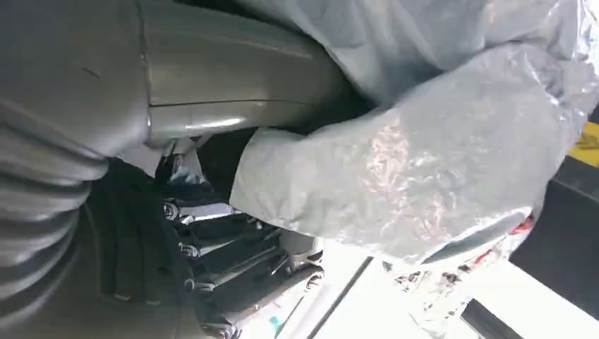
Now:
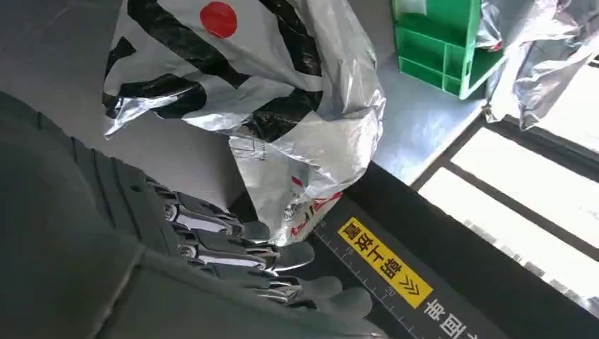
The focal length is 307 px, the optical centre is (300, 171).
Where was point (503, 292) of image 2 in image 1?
out of view
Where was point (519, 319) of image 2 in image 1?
out of view
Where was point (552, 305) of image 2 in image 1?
out of view
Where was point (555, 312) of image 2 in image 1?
out of view
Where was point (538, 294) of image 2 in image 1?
out of view
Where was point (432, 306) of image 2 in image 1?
out of view
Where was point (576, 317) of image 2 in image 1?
out of view
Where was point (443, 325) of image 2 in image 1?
out of view
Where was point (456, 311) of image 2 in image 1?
out of view
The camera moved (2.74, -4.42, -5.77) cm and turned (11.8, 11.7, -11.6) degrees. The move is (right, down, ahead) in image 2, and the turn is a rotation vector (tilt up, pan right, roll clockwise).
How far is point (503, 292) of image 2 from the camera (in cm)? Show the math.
Match in image 1: out of view, so can't triangulate
Estimated depth: about 22.4 cm
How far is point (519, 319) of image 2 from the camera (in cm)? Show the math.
Match in image 1: out of view, so can't triangulate
Estimated depth: about 21.3 cm
